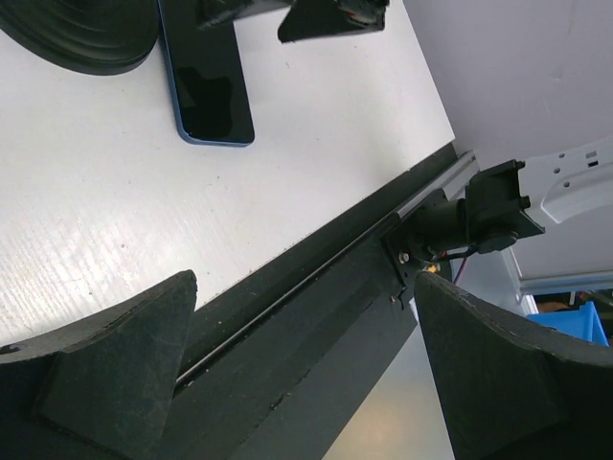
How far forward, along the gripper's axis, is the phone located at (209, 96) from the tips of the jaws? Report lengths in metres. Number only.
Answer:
0.204
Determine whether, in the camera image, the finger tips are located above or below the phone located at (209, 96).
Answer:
below
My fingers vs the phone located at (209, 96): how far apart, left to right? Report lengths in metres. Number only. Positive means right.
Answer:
-0.081
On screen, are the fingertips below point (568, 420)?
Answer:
no
